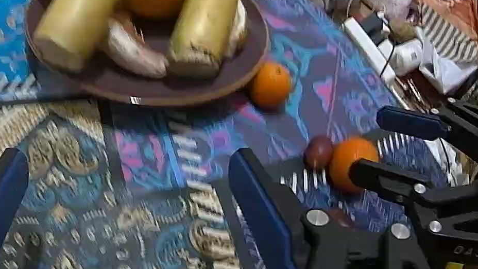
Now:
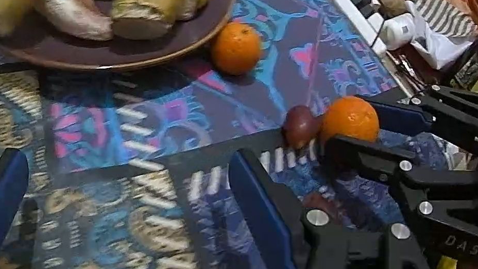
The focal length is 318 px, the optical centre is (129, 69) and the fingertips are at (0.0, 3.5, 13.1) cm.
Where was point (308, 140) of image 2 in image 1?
[326, 163]
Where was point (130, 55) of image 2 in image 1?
[182, 91]
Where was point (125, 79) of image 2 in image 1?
[177, 111]
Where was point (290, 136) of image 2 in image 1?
[310, 159]
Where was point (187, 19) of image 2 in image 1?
[229, 59]
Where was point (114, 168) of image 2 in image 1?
[172, 189]
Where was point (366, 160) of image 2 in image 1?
[385, 183]
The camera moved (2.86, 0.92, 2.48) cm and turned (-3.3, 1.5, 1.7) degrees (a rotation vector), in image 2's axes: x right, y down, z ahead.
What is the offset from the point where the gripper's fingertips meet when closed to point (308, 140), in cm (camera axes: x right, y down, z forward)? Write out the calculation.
Same point in image 1: (326, 163)
Lens distortion: too large to triangulate
Depth by eye: about 15.3 cm
Right of the camera: about 10.0 cm
Down from the camera: about 3.9 cm
From the fingertips = (right, down, depth) - fingertips = (10.0, 3.9, 15.3) - (0.0, 3.5, 13.1) = (10.0, 0.4, 2.2) cm
Between the fingers? no
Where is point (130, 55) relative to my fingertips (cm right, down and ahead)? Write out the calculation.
Same point in image 1: (182, 91)
Lens distortion: small
Corrected for the turn = (182, 91) rotated by (3.3, -1.5, -1.7) degrees = (174, 71)
Shift in x = 174 - 130 = 44 px
Pixels from centre = 174 - 129 = 45 px
Depth = (focal length * move right - pixels from centre * move ahead) / shift = (318 * 2.86 - 45 * 2.48) / 44 = (909.48 - 111.6) / 44 = 797.88 / 44 = 18.1 cm
Right of the camera = (x - centre x) * depth / focal length = (130 - 129) * 18.1 / 318 = 0.1 cm
Down from the camera = (y - centre y) * depth / focal length = (55 - 69) * 18.1 / 318 = -0.8 cm
From the fingertips = (right, down, depth) - fingertips = (0.1, -0.8, 18.1) - (0.0, 3.5, 13.1) = (0.1, -4.3, 5.0) cm
Between the fingers? no
